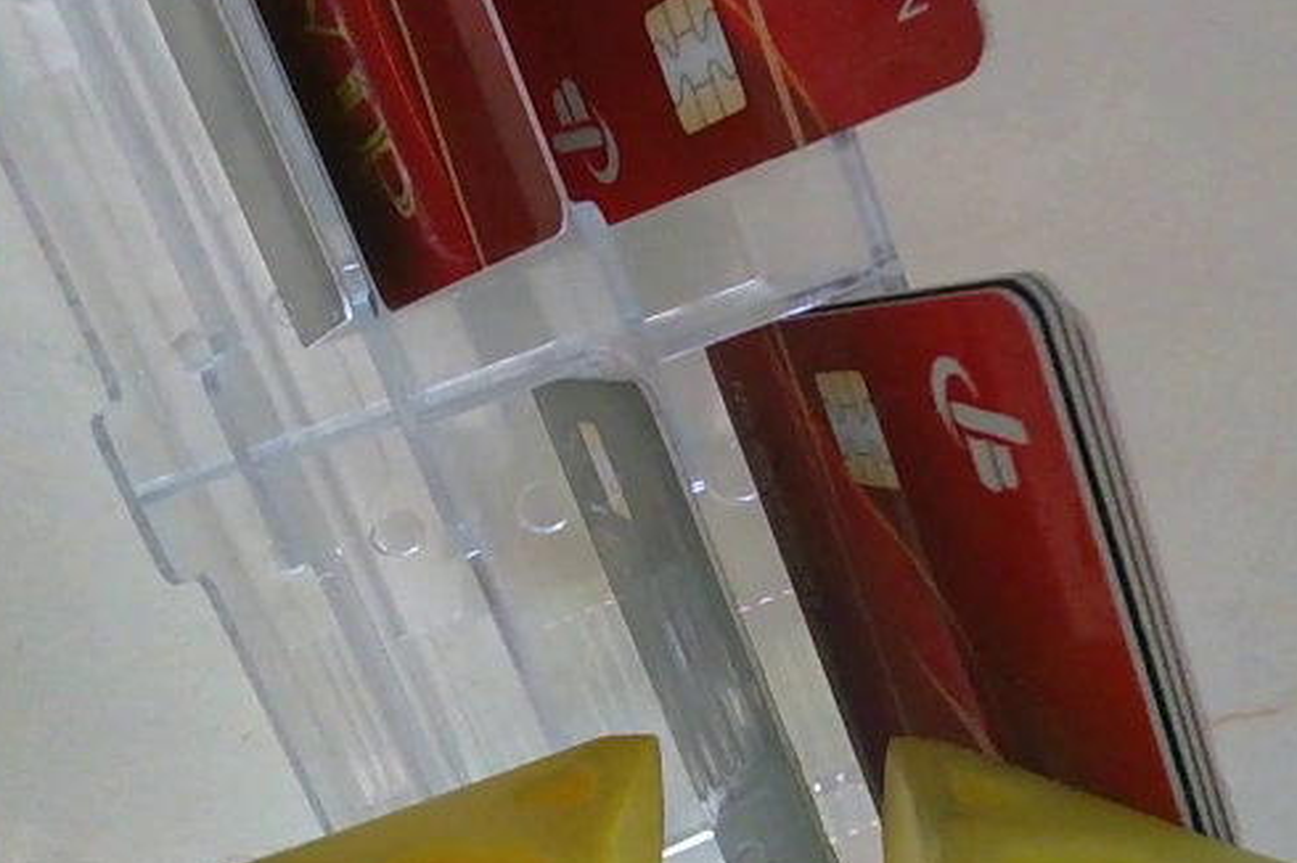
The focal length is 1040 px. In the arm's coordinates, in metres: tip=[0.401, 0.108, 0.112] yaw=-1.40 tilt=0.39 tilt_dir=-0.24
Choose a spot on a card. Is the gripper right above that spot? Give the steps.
Card: pixel (930, 446)
Where the gripper would land: (690, 540)
Offset right in the picture ≈ 0.011 m
Offset up in the picture ≈ 0.032 m
Picture right, in the arm's axes = (cos(yaw), sin(yaw)) = (cos(-1.40), sin(-1.40)) = (0.170, -0.985)
Picture up, in the arm's axes = (-sin(yaw), cos(yaw)) = (0.985, 0.170)
Move = offset right * picture right + offset up * picture up = 0.011 * (0.170, -0.985) + 0.032 * (0.985, 0.170) = (0.033, -0.005) m
Target = tip + move = (0.401, 0.108) + (0.033, -0.005) = (0.434, 0.103) m
Length of the move = sqrt(0.033^2 + (-0.005)^2) = 0.033 m
Lined up (within 0.02 m)? 0.033 >= 0.02, so no
